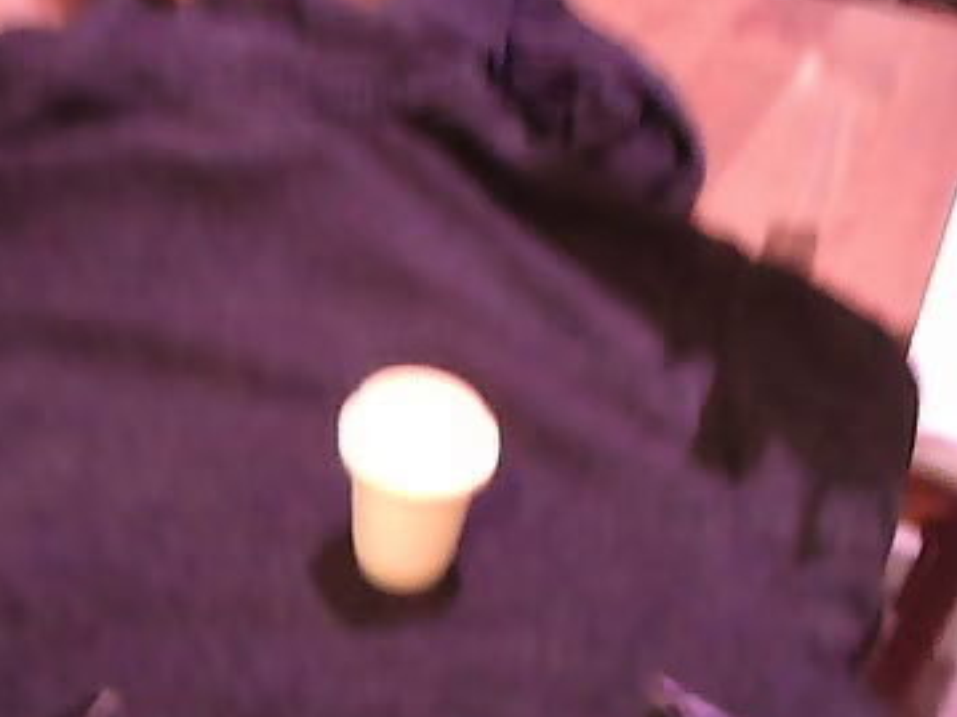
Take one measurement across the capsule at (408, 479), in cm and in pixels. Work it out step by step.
Actual size ≈ 3.1 cm
Edges: (350, 479), (489, 479)
Size in pixels = 489 − 350 = 139 px
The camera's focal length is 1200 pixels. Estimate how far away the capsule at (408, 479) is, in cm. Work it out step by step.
Distance = focal length × actual size ÷ size in pixels = 1200 × 3.1 ÷ 139 = 26.8 cm
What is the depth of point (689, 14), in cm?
65.1
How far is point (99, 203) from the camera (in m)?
0.393
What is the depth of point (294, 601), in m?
0.283
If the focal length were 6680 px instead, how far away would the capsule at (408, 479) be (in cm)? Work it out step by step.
Distance = focal length × actual size ÷ size in pixels = 6680 × 3.1 ÷ 139 = 149.0 cm
